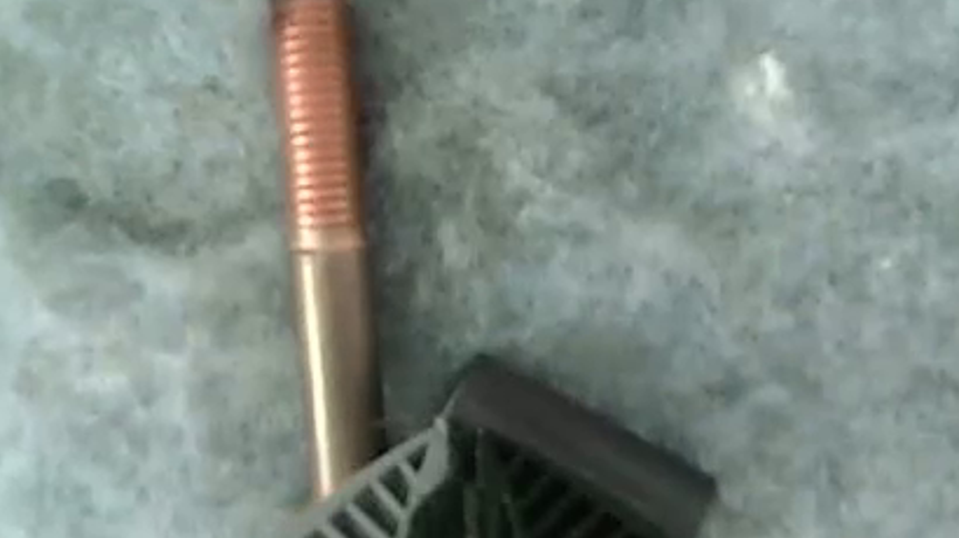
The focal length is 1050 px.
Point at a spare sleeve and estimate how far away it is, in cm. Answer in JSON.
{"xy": [588, 447], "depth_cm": 12.9}
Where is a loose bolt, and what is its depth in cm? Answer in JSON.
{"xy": [323, 242], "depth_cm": 12.2}
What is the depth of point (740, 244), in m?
0.129
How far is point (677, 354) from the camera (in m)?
0.133
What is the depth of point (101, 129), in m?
0.125
